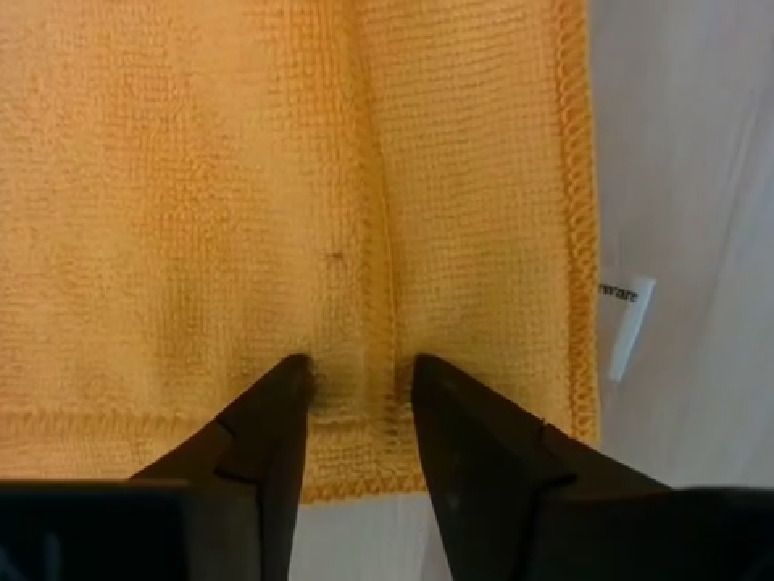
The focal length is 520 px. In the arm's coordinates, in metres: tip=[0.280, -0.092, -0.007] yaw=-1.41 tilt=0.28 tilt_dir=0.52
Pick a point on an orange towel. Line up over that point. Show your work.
Orange towel: at (352, 380)
Spot straight below the gripper: (362, 386)
Offset right in the image: about -0.002 m
Offset up in the image: about 0.002 m
Image right, in the arm's axes = (cos(yaw), sin(yaw)) = (cos(-1.41), sin(-1.41)) = (0.160, -0.987)
Image up, in the arm's axes = (-sin(yaw), cos(yaw)) = (0.987, 0.160)
Move = offset right * image right + offset up * image up = -0.002 * (0.160, -0.987) + 0.002 * (0.987, 0.160) = (0.002, 0.002) m
New position = tip + move = (0.280, -0.092) + (0.002, 0.002) = (0.282, -0.090) m
Length of the move = sqrt(0.002^2 + 0.002^2) = 0.003 m
Lined up already (within 0.02 m)? 0.003 < 0.02, so yes
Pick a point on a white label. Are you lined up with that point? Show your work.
White label: at (621, 320)
Spot straight below the gripper: (362, 386)
Offset right in the image: about 0.052 m
Offset up in the image: about 0.014 m
Image right, in the arm's axes = (cos(yaw), sin(yaw)) = (cos(-1.41), sin(-1.41)) = (0.160, -0.987)
Image up, in the arm's axes = (-sin(yaw), cos(yaw)) = (0.987, 0.160)
Move = offset right * image right + offset up * image up = 0.052 * (0.160, -0.987) + 0.014 * (0.987, 0.160) = (0.022, -0.049) m
New position = tip + move = (0.280, -0.092) + (0.022, -0.049) = (0.302, -0.141) m
Length of the move = sqrt(0.022^2 + (-0.049)^2) = 0.054 m
Lined up (within 0.02 m)? 0.054 >= 0.02, so no
